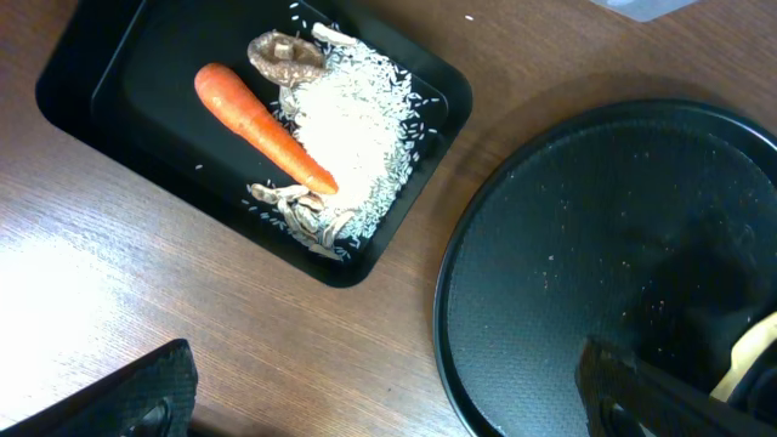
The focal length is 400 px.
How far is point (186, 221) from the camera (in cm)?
32.8
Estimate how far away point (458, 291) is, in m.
0.347
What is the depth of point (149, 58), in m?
0.308
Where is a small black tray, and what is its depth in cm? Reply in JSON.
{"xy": [114, 92], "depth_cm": 31.0}
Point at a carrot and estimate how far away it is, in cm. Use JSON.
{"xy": [227, 97], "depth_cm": 28.8}
